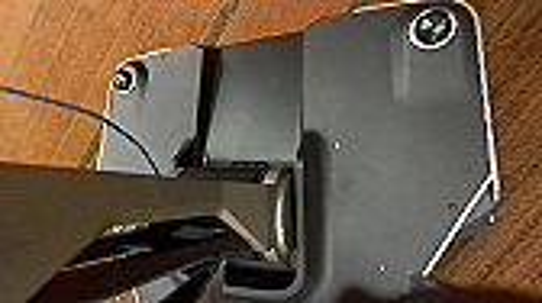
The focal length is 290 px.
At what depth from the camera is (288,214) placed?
36.1 cm

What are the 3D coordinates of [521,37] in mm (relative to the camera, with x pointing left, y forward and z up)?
(-467, 542, 214)

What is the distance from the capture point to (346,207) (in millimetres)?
390

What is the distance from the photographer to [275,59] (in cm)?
51.6

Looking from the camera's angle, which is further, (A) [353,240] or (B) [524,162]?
(B) [524,162]

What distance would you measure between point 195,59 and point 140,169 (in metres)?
0.224

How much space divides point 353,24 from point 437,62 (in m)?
0.132

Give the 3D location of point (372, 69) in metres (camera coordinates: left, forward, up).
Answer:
(-0.146, 0.416, 0.118)

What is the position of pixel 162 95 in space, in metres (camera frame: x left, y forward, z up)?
(0.202, 0.548, 0.106)

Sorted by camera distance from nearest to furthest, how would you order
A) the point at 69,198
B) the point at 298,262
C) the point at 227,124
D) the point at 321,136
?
the point at 69,198, the point at 298,262, the point at 321,136, the point at 227,124

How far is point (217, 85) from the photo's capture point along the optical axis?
1.797ft

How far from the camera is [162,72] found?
56.0 centimetres

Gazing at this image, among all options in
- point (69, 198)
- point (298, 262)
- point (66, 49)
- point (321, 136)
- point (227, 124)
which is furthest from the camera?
point (66, 49)

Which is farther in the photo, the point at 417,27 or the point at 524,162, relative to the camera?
the point at 524,162

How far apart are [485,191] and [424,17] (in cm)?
23.7

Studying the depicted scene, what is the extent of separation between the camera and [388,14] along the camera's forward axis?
42.0cm

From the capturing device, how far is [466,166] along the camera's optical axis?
0.359 meters

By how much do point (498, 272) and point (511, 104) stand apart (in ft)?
1.047

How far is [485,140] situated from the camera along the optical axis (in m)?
0.356

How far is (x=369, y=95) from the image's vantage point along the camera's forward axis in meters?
0.411

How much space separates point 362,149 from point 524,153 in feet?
1.194

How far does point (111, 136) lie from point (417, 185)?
549 mm

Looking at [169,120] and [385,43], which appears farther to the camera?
[169,120]
